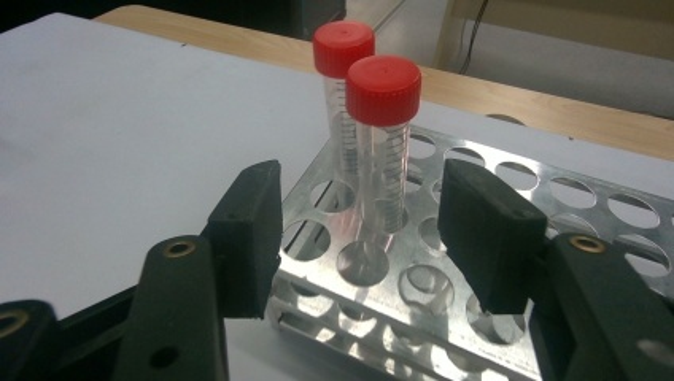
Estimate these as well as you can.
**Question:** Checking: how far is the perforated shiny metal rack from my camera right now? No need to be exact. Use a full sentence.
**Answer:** The z-distance from the camera to the perforated shiny metal rack is 116 millimetres.

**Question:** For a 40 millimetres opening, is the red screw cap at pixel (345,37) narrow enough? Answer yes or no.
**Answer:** yes

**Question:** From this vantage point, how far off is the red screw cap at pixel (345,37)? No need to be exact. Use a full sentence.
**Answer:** The image puts the red screw cap at pixel (345,37) at a depth of 111 millimetres.

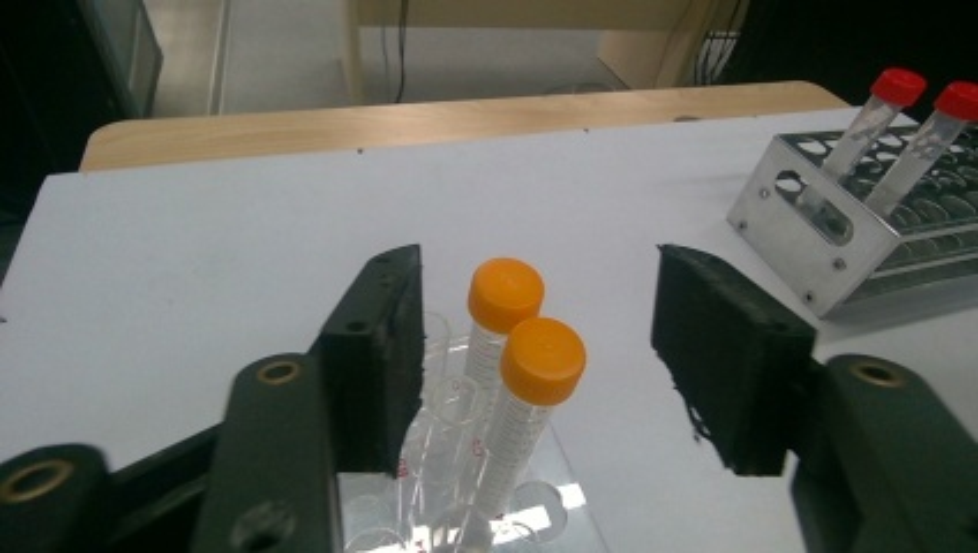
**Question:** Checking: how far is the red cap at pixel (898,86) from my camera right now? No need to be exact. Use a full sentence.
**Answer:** The z-distance from the camera to the red cap at pixel (898,86) is 261 millimetres.

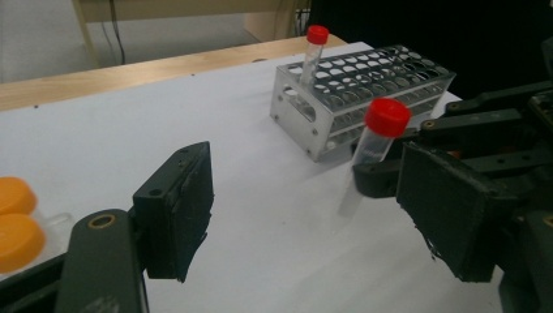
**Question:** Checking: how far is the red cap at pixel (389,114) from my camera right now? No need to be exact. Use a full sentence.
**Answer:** The z-distance from the camera to the red cap at pixel (389,114) is 136 millimetres.

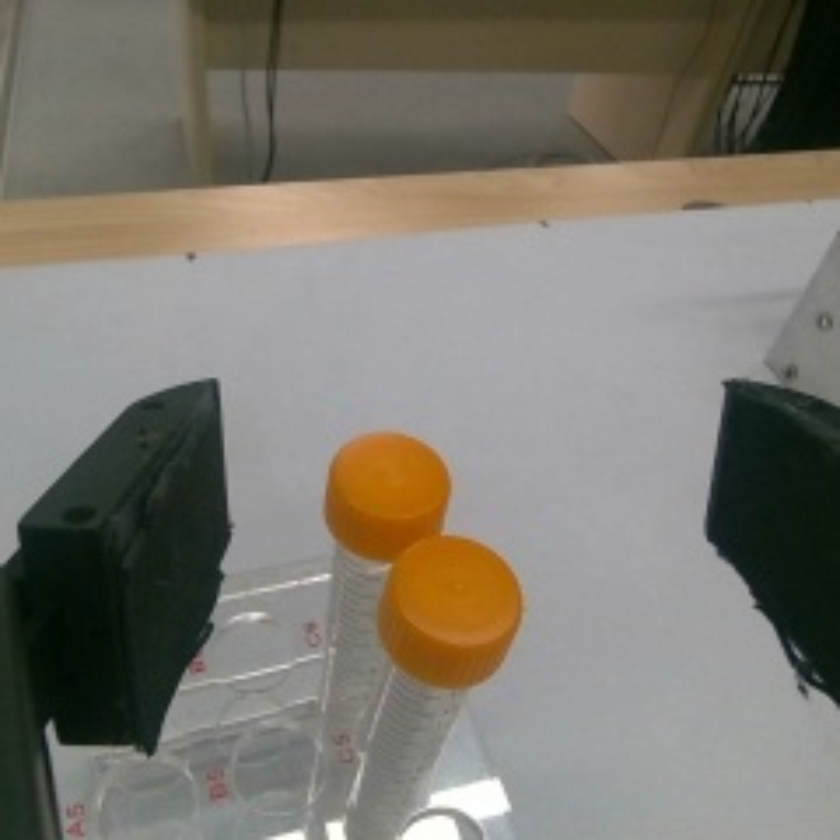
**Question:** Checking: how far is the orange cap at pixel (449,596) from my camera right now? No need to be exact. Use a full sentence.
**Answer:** The z-distance from the camera to the orange cap at pixel (449,596) is 112 millimetres.

